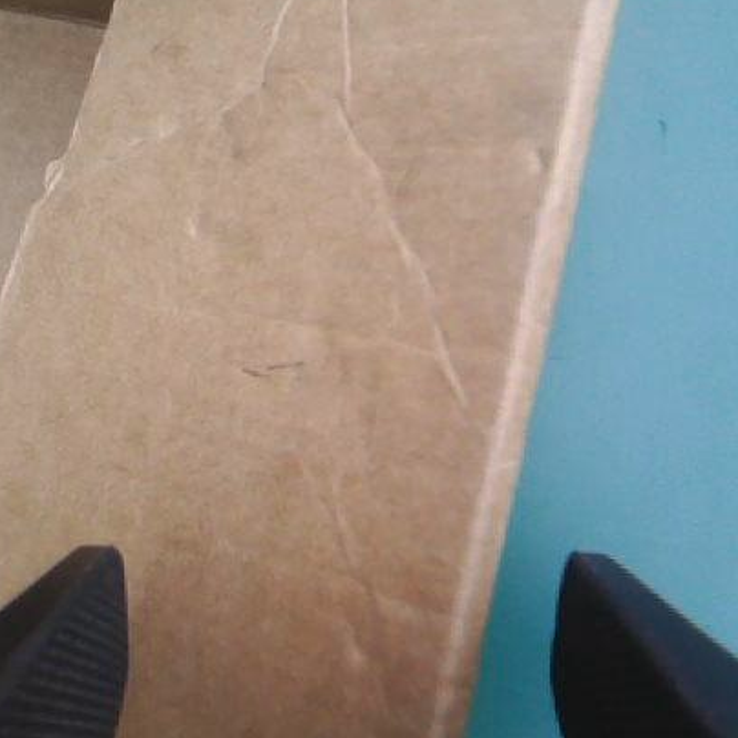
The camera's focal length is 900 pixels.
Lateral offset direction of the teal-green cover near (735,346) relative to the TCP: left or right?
Right
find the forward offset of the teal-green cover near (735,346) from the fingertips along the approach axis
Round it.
11 cm
